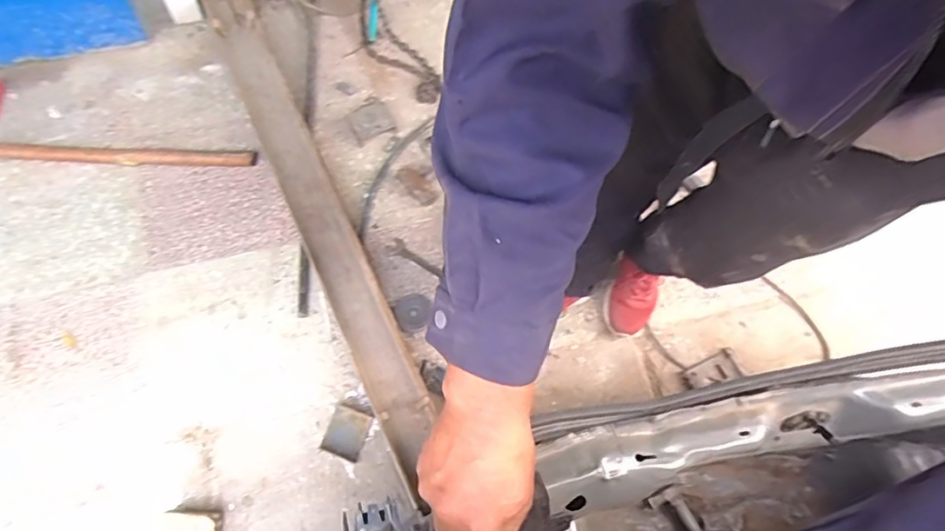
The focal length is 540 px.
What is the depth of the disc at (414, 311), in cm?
124.0
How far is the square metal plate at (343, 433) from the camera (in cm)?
116.8
